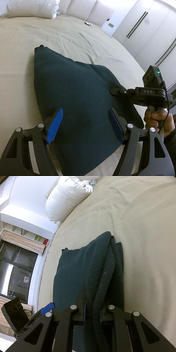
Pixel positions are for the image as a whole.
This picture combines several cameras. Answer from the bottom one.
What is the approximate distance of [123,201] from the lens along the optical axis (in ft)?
0.72

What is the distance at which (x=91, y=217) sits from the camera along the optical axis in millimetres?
360

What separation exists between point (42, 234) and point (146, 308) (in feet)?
7.45

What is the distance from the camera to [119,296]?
114 mm

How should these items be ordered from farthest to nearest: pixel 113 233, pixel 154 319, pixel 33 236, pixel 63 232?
pixel 33 236 > pixel 63 232 > pixel 113 233 > pixel 154 319

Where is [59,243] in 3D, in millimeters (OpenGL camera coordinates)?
(-248, 183, -674)

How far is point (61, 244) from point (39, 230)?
1.64 m

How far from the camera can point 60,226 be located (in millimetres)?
1028

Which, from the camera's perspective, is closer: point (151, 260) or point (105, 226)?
point (151, 260)

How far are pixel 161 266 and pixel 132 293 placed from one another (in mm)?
68

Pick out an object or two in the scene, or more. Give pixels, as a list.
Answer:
- garment [98, 273]
- dark window [10, 270]

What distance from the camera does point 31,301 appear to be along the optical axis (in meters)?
1.78

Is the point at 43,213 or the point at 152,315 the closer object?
the point at 152,315

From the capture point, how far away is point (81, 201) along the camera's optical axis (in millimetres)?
776

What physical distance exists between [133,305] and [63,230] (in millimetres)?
805

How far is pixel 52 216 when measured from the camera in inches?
36.29

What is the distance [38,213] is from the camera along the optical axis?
5.151 feet

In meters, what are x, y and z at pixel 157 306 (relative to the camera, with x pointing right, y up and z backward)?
(0.103, -0.062, -0.079)
